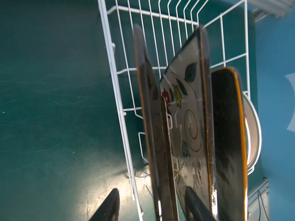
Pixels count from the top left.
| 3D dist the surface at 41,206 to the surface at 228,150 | 0.306 m |
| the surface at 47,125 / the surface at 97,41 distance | 0.168 m |
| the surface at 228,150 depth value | 0.121 m |
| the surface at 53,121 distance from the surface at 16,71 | 0.086 m |
